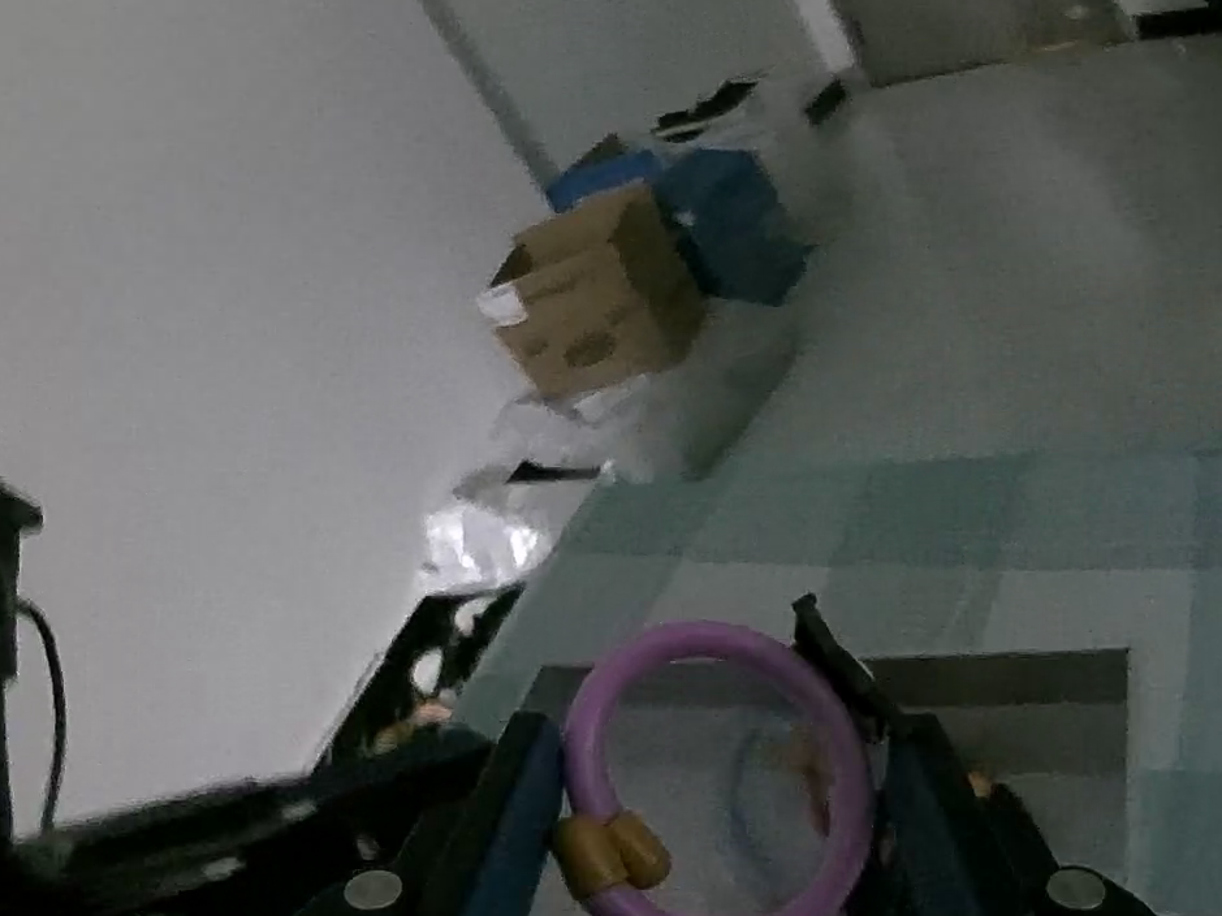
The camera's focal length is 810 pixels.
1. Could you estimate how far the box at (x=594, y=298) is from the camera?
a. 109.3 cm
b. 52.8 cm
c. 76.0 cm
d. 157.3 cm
a
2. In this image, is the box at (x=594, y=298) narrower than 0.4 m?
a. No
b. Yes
b
